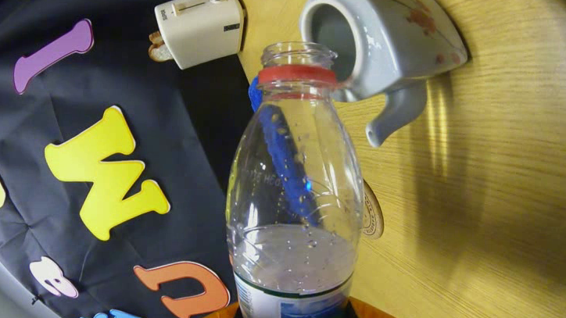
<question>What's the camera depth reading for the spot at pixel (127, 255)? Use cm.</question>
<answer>Around 60.1 centimeters.</answer>
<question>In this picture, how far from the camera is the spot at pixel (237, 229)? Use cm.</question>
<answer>Around 9.3 centimeters.</answer>
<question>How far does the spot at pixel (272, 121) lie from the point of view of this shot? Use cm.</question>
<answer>Around 9.3 centimeters.</answer>
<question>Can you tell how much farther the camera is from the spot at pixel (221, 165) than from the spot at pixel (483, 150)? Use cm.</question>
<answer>Around 48.1 centimeters.</answer>
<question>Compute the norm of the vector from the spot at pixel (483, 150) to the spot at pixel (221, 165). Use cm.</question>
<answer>Around 55.1 centimeters.</answer>
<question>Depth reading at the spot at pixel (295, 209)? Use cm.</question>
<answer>Around 8.5 centimeters.</answer>
